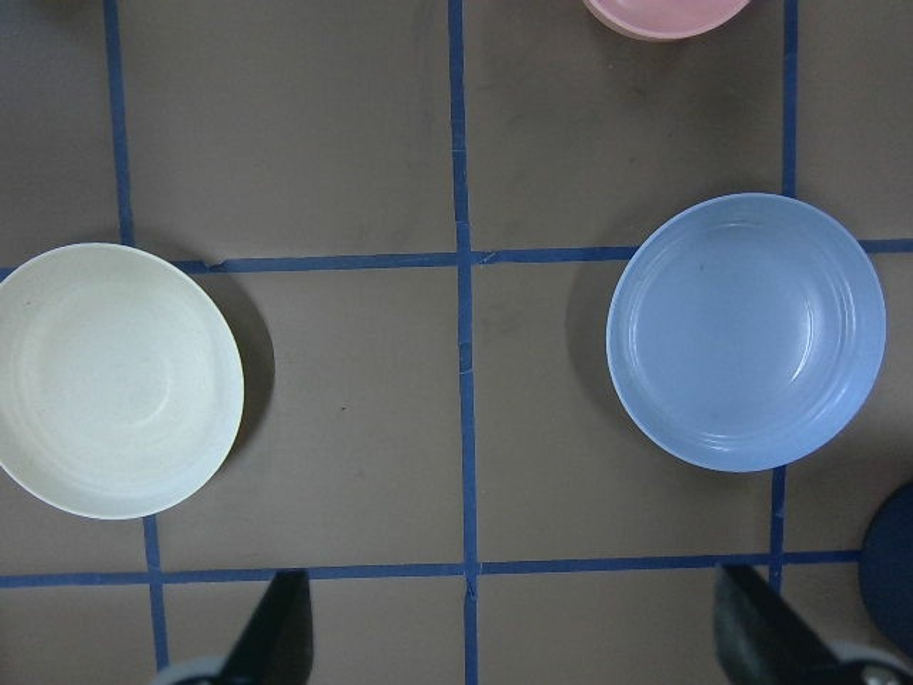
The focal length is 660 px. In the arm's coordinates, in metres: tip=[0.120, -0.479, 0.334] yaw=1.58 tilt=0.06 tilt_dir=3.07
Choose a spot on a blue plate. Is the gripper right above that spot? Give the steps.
Blue plate: pixel (743, 330)
Where the gripper would land: (475, 394)
Offset right in the picture ≈ 0.201 m
Offset up in the picture ≈ 0.043 m
Picture right, in the arm's axes = (cos(yaw), sin(yaw)) = (cos(1.58), sin(1.58)) = (-0.009, 1.000)
Picture up, in the arm's axes = (-sin(yaw), cos(yaw)) = (-1.000, -0.009)
Move = offset right × picture right + offset up × picture up = 0.201 × (-0.009, 1.000) + 0.043 × (-1.000, -0.009) = (-0.045, 0.201) m
Goal = tip + move = (0.120, -0.479) + (-0.045, 0.201) = (0.075, -0.278) m
Length of the move = √((-0.045)² + 0.201²) = 0.206 m
Lined up (within 0.02 m)? 0.206 ≥ 0.02, so no
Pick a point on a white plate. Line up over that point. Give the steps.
White plate: pixel (116, 377)
Where the gripper would land: (475, 394)
Offset right in the picture ≈ -0.268 m
Offset up in the picture ≈ 0.020 m
Picture right, in the arm's axes = (cos(yaw), sin(yaw)) = (cos(1.58), sin(1.58)) = (-0.009, 1.000)
Picture up, in the arm's axes = (-sin(yaw), cos(yaw)) = (-1.000, -0.009)
Move = offset right × picture right + offset up × picture up = -0.268 × (-0.009, 1.000) + 0.020 × (-1.000, -0.009) = (-0.018, -0.268) m
Goal = tip + move = (0.120, -0.479) + (-0.018, -0.268) = (0.102, -0.747) m
Length of the move = √((-0.018)² + (-0.268)²) = 0.269 m
Lined up to begin with (within 0.02 m)? 0.269 ≥ 0.02, so no
